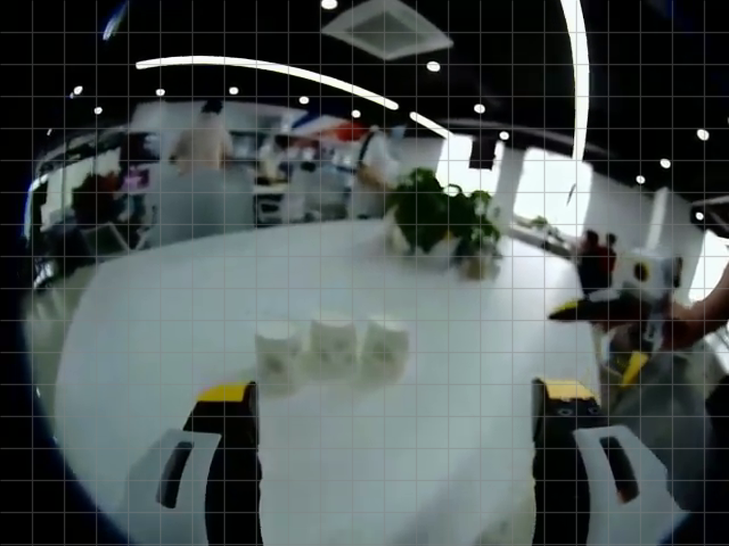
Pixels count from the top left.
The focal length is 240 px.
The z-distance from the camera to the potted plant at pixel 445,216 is 66.4 cm.
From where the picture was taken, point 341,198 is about 260.9 cm away.
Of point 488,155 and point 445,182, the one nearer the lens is point 445,182.
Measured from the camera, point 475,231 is 71.4 cm away.
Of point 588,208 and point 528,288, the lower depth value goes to point 528,288.
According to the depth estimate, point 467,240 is 75.1 cm from the camera.
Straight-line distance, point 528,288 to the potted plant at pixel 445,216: 40.9 cm.
